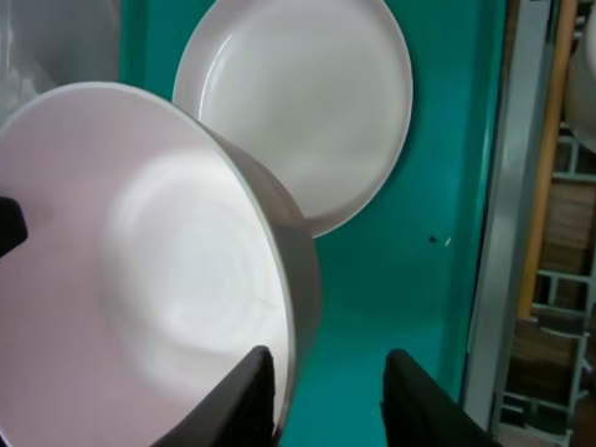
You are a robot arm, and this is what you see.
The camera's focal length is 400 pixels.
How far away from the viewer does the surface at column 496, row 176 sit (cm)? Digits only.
14.3
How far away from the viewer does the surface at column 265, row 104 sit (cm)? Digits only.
30.0
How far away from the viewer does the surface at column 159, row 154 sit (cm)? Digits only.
14.7
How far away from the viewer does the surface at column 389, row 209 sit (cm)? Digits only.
26.1
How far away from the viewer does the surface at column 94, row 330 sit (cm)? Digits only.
16.0
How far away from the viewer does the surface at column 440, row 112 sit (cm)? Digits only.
24.2
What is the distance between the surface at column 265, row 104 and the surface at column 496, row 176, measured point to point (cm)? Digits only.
19.7
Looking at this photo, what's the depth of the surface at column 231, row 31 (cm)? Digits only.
30.3
